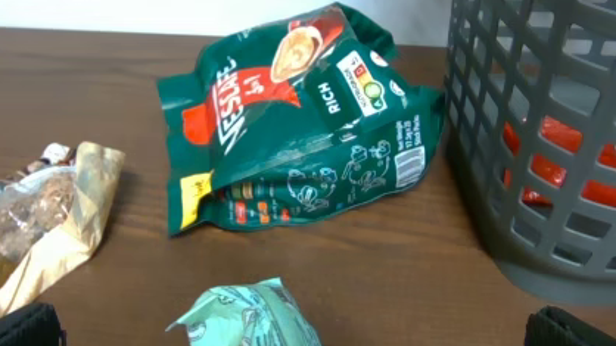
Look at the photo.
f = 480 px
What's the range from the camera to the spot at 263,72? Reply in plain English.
Roughly 14.9 inches from the viewpoint.
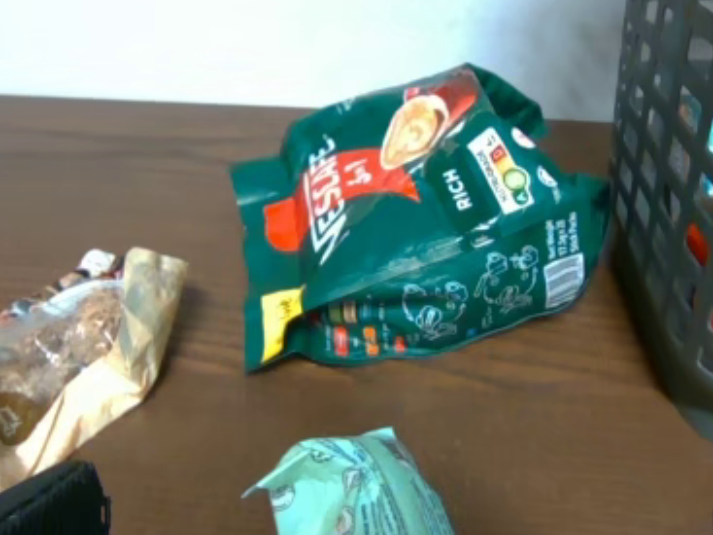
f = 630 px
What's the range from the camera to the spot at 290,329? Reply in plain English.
Roughly 13.0 inches from the viewpoint.
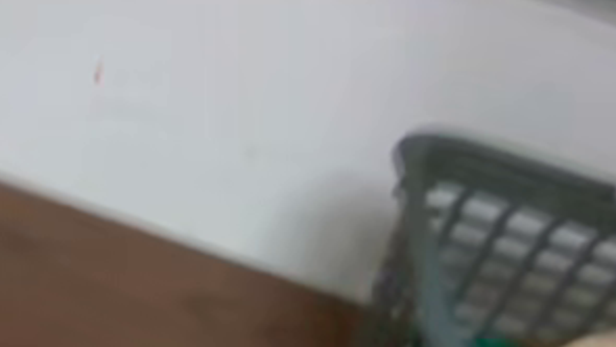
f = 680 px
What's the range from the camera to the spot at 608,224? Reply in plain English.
Roughly 22.1 inches from the viewpoint.
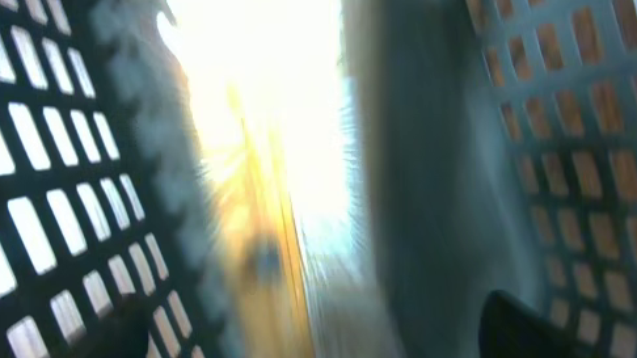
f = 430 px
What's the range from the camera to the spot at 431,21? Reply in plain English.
Roughly 10.6 inches from the viewpoint.
